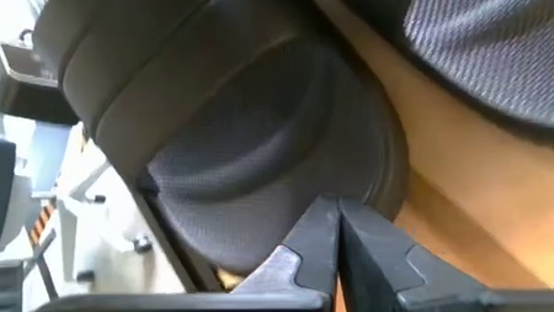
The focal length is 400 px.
3D distance between point 176,189 and point 477,119: 10.8 centimetres.
3D distance between point 547,246 and point 227,242: 10.1 centimetres.
3D distance between point 520,223 and point 358,279: 7.0 centimetres.
depth at point 547,246: 11.2 centimetres.
camera range to point 176,189: 14.7 centimetres.
farther from lens, point 358,279 or point 528,237: Point 528,237.
relative depth point 227,242 wrt point 520,223: 2.5 centimetres.
